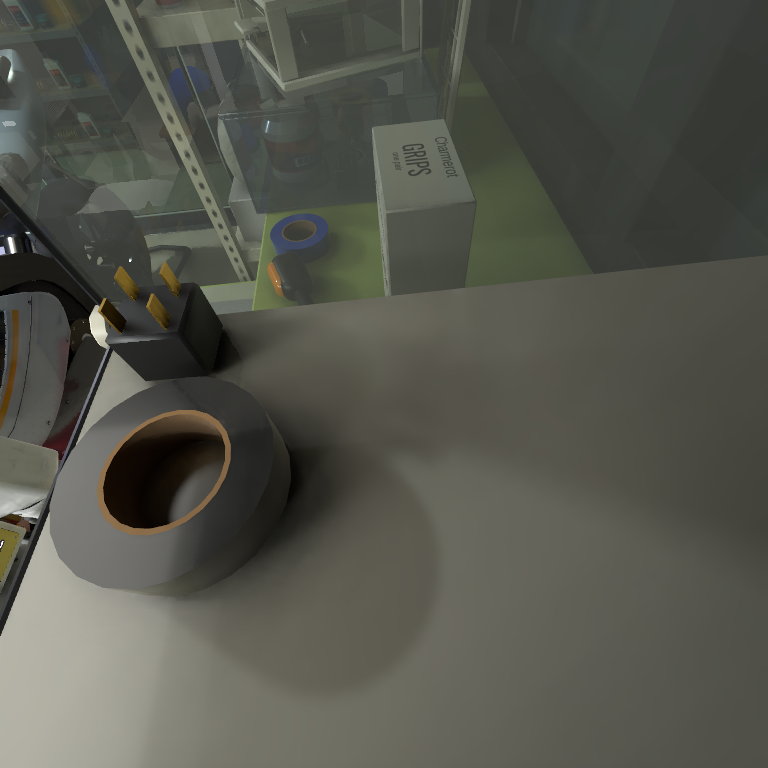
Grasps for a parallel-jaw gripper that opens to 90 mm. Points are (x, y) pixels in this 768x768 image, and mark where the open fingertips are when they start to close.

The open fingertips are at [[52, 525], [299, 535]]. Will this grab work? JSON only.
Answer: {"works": true}

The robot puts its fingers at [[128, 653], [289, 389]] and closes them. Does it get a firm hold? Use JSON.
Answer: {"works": true}

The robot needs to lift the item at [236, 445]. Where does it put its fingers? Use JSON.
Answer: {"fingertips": [[72, 618], [274, 386]]}

